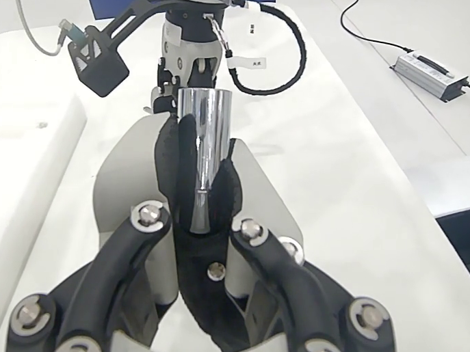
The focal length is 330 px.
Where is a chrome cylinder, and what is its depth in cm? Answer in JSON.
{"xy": [207, 106], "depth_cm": 11.4}
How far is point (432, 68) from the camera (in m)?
1.361
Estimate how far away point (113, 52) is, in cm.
26.7
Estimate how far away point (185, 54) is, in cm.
30.6
